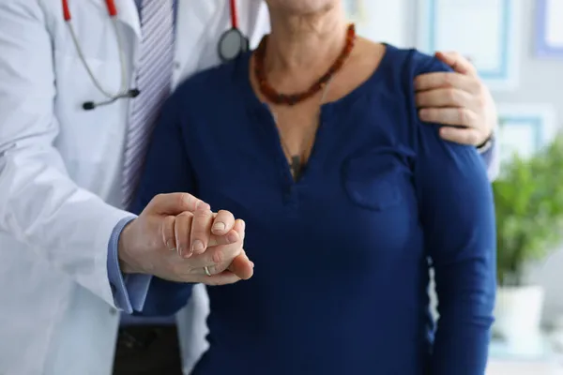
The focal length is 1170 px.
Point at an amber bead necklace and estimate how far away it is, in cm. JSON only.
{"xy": [313, 86], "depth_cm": 171.5}
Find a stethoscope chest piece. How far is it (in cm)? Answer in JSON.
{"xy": [232, 44], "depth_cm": 187.0}
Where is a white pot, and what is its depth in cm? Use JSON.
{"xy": [519, 314], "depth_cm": 244.4}
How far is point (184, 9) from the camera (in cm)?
189.3
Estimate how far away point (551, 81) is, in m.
2.657
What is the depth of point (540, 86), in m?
2.663
